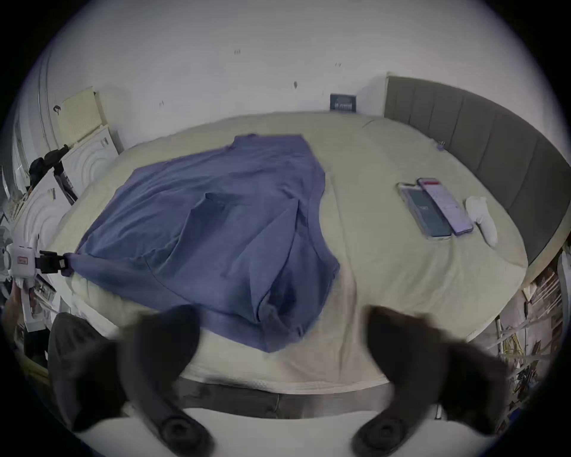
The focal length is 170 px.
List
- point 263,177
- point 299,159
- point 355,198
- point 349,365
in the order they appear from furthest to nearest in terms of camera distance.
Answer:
point 299,159, point 263,177, point 355,198, point 349,365

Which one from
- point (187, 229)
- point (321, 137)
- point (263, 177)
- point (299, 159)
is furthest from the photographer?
point (321, 137)

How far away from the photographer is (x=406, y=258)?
196 mm

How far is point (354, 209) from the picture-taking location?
0.858 feet

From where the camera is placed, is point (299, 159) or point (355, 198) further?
point (299, 159)

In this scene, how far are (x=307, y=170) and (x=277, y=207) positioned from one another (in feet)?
0.39

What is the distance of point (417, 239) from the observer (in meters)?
0.21

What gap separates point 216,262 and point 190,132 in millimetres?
873

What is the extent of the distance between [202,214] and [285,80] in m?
1.04

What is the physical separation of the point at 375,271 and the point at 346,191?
6.20 inches

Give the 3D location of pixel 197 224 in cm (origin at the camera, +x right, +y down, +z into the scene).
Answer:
(-14.9, -0.7, 26.1)

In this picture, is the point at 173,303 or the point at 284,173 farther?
the point at 284,173

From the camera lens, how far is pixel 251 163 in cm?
36.0

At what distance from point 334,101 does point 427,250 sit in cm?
109.5

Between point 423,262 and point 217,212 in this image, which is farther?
point 217,212

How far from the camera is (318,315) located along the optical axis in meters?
0.16

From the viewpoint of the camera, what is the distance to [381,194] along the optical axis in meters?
0.28

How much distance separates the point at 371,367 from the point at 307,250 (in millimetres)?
167

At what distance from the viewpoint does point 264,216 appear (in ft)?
0.91

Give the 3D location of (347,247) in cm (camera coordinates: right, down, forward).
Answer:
(8.3, 2.5, 21.6)

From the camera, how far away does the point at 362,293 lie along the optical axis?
0.571 feet

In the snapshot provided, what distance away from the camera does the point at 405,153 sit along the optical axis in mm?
379

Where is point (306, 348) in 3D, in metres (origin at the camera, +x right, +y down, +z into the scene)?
(0.021, 0.120, 0.141)
